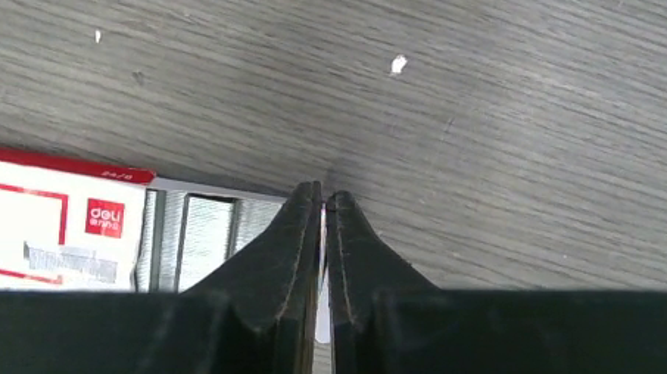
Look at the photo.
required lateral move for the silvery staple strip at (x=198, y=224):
left
